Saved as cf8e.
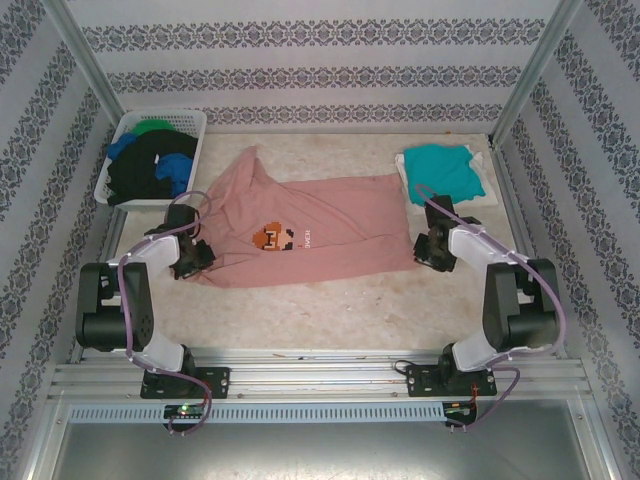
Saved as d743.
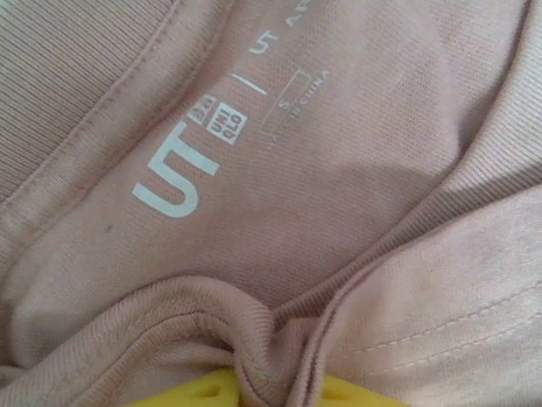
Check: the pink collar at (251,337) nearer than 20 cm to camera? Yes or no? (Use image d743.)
yes
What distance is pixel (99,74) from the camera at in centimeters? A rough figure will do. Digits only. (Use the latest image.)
8
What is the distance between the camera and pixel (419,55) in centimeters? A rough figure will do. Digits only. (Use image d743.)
9
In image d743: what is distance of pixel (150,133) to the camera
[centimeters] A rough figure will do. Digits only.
9
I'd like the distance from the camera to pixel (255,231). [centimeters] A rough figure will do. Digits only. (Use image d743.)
9
